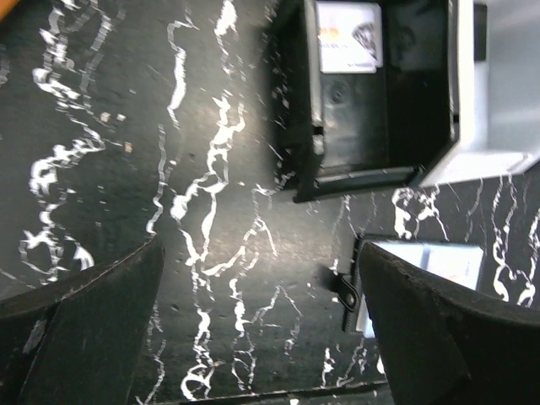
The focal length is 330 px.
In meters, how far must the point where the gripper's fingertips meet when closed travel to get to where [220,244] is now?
0.15

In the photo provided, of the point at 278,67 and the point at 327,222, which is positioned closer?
the point at 278,67

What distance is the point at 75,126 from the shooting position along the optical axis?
0.26 meters

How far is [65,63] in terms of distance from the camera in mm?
248

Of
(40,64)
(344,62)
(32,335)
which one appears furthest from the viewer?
(344,62)

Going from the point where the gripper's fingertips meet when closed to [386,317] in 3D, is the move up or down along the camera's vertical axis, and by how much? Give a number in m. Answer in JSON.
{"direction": "down", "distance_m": 0.020}

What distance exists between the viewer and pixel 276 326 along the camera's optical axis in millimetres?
321

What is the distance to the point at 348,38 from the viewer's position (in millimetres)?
293

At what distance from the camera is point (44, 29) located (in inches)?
9.54

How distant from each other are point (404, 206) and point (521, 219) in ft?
0.52

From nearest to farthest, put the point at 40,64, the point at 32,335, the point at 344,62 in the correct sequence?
the point at 32,335 → the point at 40,64 → the point at 344,62

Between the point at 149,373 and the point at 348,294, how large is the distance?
7.90 inches

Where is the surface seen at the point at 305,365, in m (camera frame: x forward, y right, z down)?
(0.335, 0.042, 0.164)

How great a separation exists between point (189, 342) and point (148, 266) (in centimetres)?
20.1

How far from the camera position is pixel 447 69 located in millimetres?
244

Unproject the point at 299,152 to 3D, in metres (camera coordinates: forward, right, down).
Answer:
(0.258, 0.028, -0.041)

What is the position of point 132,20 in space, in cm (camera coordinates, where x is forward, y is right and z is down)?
(25.5, -10.2, -14.3)

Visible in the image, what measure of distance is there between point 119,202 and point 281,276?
158 mm

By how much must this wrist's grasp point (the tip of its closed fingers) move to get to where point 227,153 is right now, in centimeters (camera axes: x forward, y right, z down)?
(13.8, -3.0, -6.4)

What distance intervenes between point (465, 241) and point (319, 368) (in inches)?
8.25

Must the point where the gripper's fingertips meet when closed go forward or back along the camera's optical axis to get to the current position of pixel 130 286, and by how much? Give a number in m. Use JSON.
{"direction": "back", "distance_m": 0.037}

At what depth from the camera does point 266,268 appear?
310 millimetres

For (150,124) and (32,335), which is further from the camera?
(150,124)

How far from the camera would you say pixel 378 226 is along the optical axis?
33.2 centimetres

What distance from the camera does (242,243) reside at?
11.86 inches

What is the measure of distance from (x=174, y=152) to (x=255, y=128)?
0.237 ft
